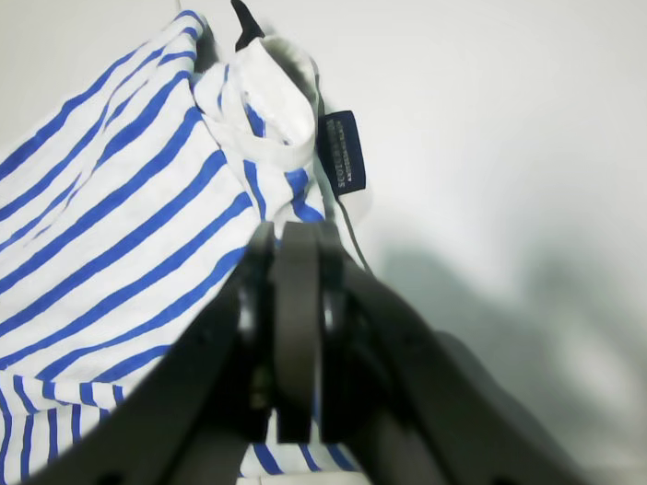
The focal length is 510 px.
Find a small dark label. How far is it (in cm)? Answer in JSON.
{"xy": [337, 139], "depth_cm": 20.2}
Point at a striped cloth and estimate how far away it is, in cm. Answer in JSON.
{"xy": [27, 282], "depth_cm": 26.9}
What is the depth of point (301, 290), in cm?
8.9
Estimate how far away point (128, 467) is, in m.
0.06
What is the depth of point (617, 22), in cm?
16.5
